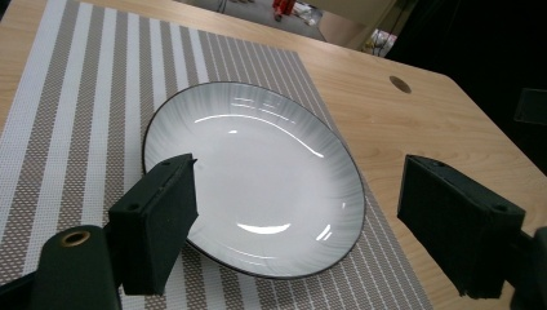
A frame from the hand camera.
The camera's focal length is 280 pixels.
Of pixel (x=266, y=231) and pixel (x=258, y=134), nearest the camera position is pixel (x=266, y=231).
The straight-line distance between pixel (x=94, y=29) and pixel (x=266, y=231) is 10.2 inches.
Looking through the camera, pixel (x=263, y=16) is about 80.0 inches away.
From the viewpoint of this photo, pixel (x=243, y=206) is 8.6 inches away.
